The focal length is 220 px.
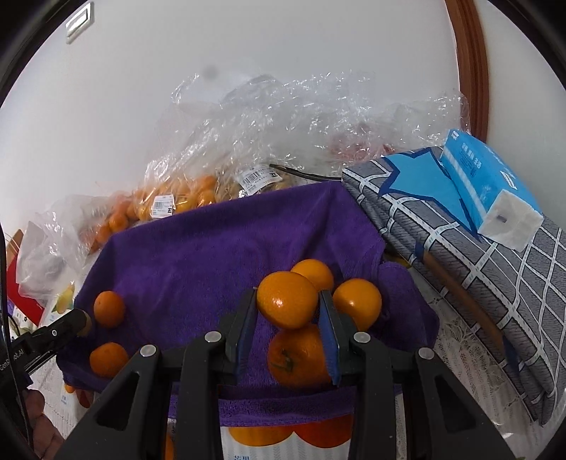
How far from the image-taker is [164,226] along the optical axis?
9.61 inches

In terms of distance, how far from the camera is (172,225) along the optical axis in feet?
0.802

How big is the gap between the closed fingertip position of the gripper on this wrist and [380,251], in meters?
0.077

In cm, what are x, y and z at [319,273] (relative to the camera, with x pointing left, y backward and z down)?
(-2.3, -15.2, 2.3)

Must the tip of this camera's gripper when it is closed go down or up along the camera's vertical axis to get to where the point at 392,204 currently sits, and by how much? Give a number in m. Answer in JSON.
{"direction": "up", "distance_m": 0.067}

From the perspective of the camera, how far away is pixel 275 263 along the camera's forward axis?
0.642ft

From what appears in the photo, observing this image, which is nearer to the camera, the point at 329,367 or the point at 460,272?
the point at 329,367

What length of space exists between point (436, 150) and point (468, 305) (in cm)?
24.9

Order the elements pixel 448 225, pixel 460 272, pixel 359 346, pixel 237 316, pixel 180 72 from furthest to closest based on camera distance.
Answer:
pixel 180 72 > pixel 448 225 > pixel 460 272 > pixel 237 316 > pixel 359 346

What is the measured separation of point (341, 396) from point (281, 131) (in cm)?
33.1

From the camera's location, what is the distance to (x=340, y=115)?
0.302m

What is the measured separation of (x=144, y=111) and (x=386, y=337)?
1.554 ft

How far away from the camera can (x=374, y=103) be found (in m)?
0.308

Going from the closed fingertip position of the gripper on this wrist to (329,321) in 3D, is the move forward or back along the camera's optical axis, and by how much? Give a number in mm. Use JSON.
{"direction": "back", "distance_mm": 43}

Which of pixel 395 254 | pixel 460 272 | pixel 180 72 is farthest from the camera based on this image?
pixel 180 72

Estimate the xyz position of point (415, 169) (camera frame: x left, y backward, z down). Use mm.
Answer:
(-150, -214, -83)

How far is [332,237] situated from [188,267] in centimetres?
15.3

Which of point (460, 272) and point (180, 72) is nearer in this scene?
point (460, 272)

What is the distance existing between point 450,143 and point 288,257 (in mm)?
263

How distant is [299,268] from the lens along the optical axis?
15.7cm

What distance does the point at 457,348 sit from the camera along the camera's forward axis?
109 mm

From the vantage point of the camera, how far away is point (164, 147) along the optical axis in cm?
32.7

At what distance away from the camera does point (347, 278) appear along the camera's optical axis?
165 mm

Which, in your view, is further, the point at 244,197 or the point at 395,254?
the point at 244,197

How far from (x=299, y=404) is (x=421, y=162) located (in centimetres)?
28.0

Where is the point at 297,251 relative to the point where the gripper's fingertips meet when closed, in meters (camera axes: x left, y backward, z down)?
(-0.008, -0.065, -0.026)

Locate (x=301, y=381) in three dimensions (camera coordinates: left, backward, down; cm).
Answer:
(-0.7, -9.5, 7.3)
